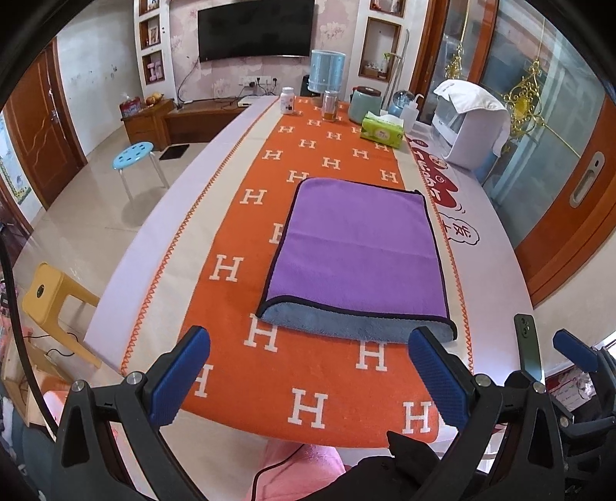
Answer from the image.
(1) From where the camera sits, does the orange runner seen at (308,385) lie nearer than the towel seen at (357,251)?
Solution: Yes
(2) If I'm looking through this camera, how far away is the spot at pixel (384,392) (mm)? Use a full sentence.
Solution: Seen from the camera, the spot at pixel (384,392) lies at a depth of 267 millimeters.
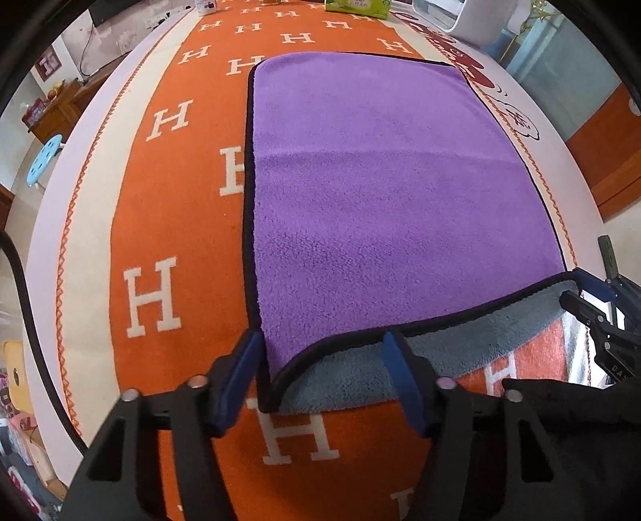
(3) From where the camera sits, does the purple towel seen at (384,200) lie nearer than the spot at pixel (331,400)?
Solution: No
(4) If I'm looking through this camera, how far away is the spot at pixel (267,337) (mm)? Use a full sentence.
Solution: Seen from the camera, the spot at pixel (267,337) lies at a depth of 127 millimeters.
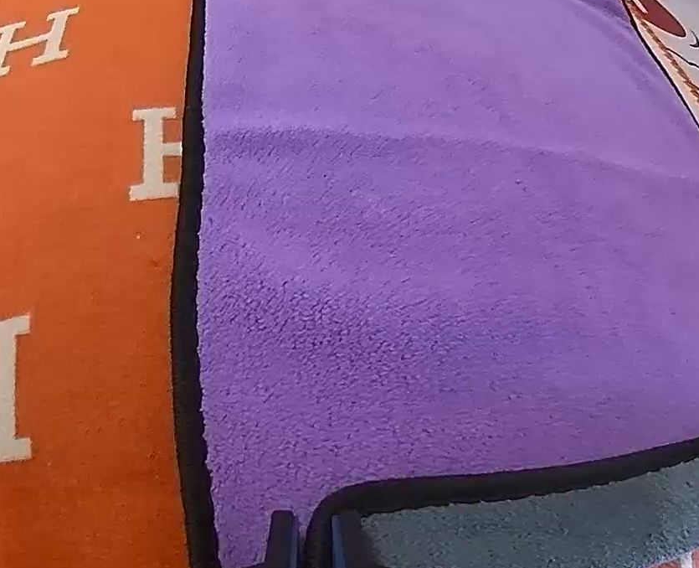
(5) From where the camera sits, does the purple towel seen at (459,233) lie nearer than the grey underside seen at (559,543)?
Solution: No
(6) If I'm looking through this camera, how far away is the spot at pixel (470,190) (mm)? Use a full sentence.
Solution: Seen from the camera, the spot at pixel (470,190) lies at a depth of 187 millimeters.
